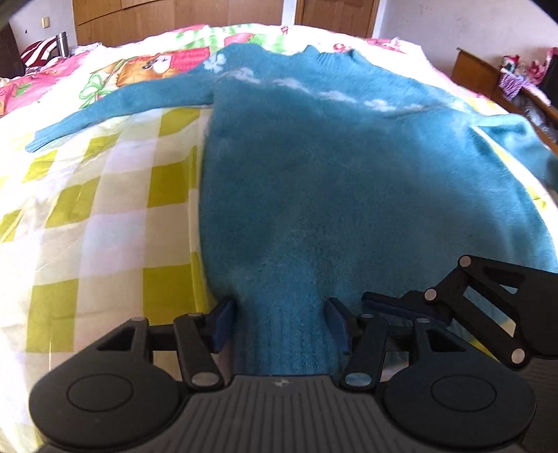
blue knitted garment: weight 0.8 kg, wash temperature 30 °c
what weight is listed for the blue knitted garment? the listed weight is 0.8 kg.
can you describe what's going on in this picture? a blue knitted sweater is spread out on a bed, with its hem bunched up close to a black gripper. under it there's a yellow and white checked cover, and brighter patterned fabric lies further back near some wooden furniture.
Work out how far the spot at (497, 166) is from the camera's viewpoint. Roughly is fine. 0.27 meters
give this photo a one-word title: laundry
Is the bed near (87, 216) set back farther from the camera than the spot at (443, 120)? No
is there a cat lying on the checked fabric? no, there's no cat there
